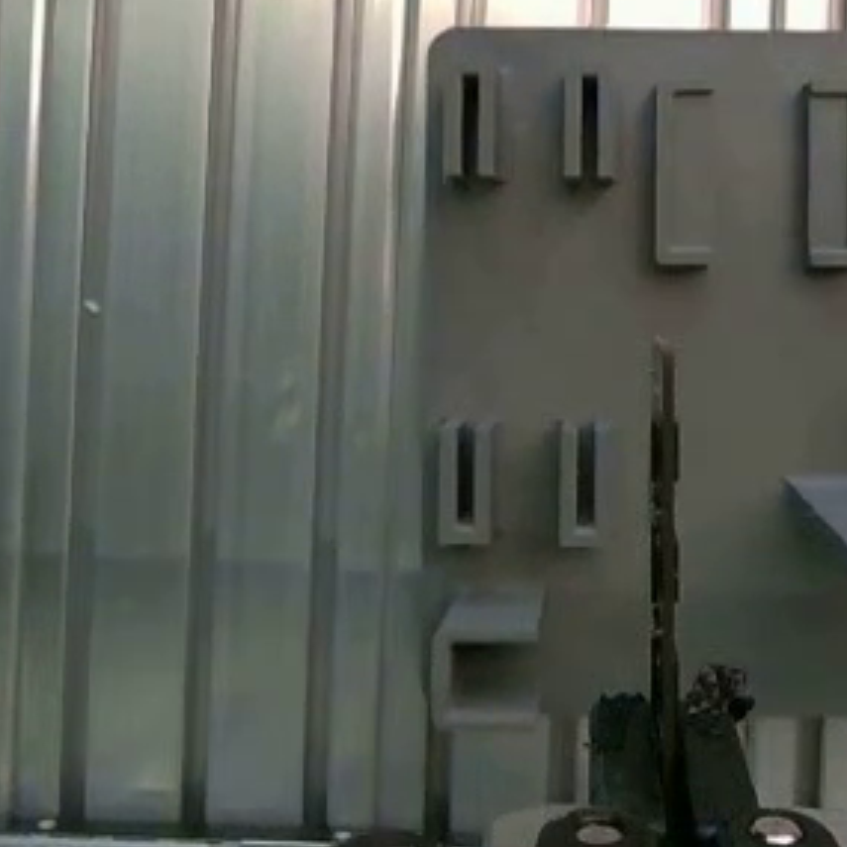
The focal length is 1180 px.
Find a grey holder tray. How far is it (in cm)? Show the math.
Position in the image: (842, 215)
Edge pixels: (757, 696), (763, 36)
Size in the image = √((763 - 757)² + (696 - 36)²) = 660 px
Actual size ≈ 20.8 cm
Depth = focal length · actual size / size in the image = 1180 · 20.8 / 660 = 37.2 cm
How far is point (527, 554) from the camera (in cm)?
36.9
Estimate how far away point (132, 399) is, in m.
0.38
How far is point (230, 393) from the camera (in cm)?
37.6
